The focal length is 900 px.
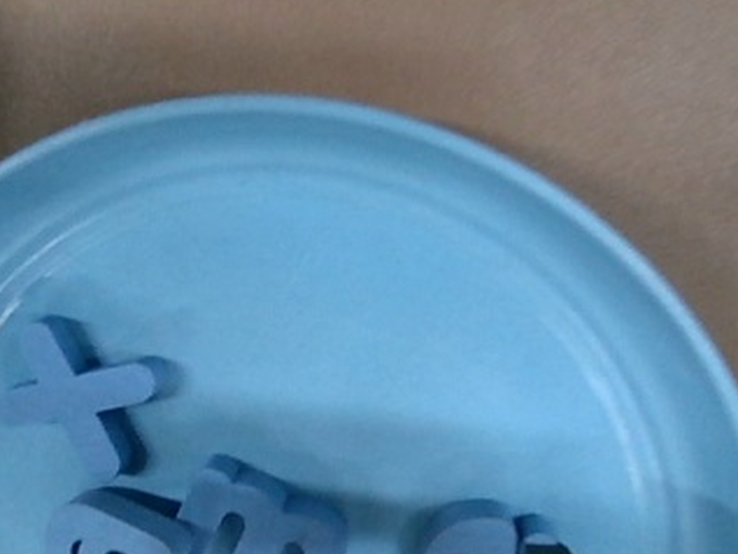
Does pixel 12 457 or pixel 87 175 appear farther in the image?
pixel 12 457

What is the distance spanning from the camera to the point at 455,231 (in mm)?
178

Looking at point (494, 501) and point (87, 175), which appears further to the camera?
point (494, 501)

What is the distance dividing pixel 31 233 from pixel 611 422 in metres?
0.12

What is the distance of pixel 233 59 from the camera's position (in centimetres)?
18.3

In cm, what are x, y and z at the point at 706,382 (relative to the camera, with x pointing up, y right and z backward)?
(-1.9, 6.2, -17.0)

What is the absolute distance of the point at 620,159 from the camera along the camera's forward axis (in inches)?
7.22

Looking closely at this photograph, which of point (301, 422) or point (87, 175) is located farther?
point (301, 422)

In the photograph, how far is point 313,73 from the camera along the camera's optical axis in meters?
0.18

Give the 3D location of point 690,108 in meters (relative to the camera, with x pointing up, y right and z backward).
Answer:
(0.034, 0.063, -0.180)

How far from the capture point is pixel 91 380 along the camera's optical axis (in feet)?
0.61

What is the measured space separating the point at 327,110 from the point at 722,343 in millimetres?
96

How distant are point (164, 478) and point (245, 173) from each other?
7.0 centimetres

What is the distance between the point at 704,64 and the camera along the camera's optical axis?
0.586ft

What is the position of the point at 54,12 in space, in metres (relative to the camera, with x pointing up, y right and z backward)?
(0.056, -0.066, -0.183)

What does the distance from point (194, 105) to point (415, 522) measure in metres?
0.10

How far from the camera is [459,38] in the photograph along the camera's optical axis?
0.590 feet

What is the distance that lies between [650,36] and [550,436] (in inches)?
3.26

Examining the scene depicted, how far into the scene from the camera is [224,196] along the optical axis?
18.1 centimetres

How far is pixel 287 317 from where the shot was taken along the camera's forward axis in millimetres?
188

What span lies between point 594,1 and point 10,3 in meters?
0.12
